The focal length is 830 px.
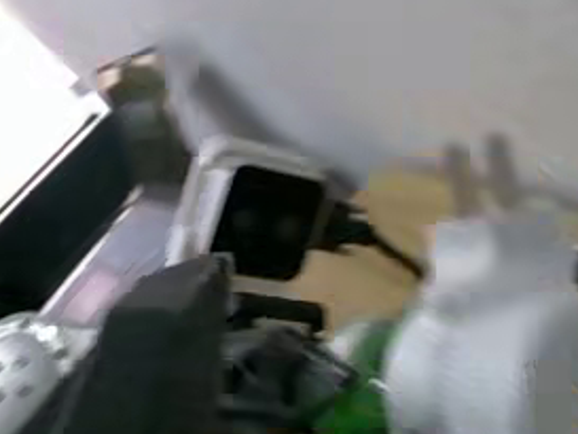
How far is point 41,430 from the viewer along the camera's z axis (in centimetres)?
7.1

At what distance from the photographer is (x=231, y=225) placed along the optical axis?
0.292 metres

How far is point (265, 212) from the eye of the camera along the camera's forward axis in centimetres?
29.4

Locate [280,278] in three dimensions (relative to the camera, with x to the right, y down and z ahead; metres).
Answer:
(-0.003, 0.023, 0.303)

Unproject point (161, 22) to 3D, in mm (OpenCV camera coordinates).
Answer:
(-160, -244, 1043)

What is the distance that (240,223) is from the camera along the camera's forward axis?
29.3 centimetres

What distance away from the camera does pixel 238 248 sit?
0.294 m

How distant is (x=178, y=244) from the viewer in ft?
0.994

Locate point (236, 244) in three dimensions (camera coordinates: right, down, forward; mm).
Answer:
(-18, 10, 294)

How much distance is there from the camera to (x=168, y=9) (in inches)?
38.70

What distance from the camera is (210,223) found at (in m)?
0.291

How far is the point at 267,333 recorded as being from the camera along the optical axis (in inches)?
10.84
